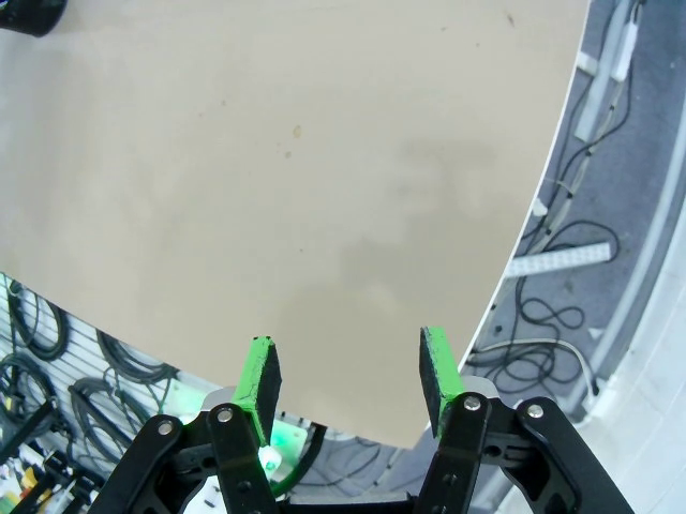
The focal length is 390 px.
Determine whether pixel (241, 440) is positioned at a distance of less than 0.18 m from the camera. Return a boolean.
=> true
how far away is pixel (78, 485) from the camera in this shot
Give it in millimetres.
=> Roughly 625 mm.
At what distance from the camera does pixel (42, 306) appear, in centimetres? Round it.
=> Estimated at 59 cm.
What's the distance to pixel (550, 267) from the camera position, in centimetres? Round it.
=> Approximately 123 cm.
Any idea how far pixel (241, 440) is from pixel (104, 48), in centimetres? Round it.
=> approx 44 cm
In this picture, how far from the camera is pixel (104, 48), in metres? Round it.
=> Looks like 0.33 m.
